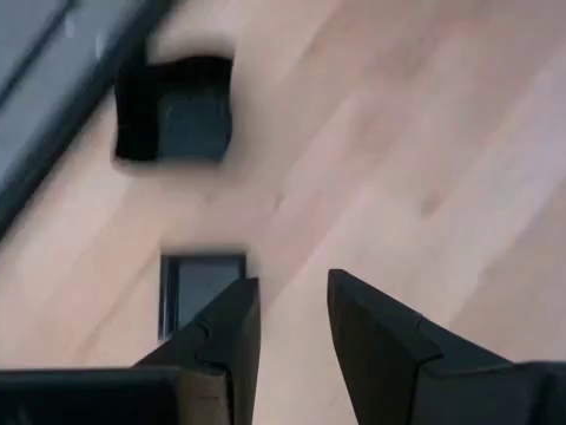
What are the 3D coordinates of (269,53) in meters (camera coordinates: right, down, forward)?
(-0.011, -0.120, 0.289)

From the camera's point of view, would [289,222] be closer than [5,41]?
Yes

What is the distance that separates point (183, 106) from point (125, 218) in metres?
0.097

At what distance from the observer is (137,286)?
0.905 feet

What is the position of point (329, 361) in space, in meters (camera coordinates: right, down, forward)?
(0.029, 0.096, 0.247)

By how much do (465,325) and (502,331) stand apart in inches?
0.81

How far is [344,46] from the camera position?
281 millimetres

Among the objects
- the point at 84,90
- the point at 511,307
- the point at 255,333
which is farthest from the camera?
the point at 84,90

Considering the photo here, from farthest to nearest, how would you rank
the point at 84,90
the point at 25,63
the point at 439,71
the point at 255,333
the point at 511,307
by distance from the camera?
the point at 25,63 → the point at 84,90 → the point at 439,71 → the point at 511,307 → the point at 255,333

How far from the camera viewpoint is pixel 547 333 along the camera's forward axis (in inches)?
9.13

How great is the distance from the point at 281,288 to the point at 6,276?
22.8 centimetres

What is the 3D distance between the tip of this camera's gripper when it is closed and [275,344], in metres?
0.160

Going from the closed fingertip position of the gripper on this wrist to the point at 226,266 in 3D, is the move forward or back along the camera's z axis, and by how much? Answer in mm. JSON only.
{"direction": "forward", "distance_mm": 153}

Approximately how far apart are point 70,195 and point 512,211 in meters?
0.319

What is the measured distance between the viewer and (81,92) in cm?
29.2

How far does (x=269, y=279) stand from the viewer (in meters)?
0.262

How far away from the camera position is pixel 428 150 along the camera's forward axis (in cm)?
26.0

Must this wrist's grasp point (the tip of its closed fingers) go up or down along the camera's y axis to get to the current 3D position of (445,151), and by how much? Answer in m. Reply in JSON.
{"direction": "up", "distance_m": 0.060}

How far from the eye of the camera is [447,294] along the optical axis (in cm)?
24.4

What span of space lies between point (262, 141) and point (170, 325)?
147 mm

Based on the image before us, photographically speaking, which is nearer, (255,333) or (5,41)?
(255,333)

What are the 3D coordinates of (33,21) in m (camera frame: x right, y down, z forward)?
(-0.951, -0.726, 1.380)

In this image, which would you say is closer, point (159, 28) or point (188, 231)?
point (188, 231)

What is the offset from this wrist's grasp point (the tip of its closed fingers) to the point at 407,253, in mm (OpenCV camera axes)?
(78, 6, 141)

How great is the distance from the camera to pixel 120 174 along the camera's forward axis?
0.293 meters

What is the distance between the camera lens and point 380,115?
269 mm

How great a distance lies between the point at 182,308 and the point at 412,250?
0.159 meters
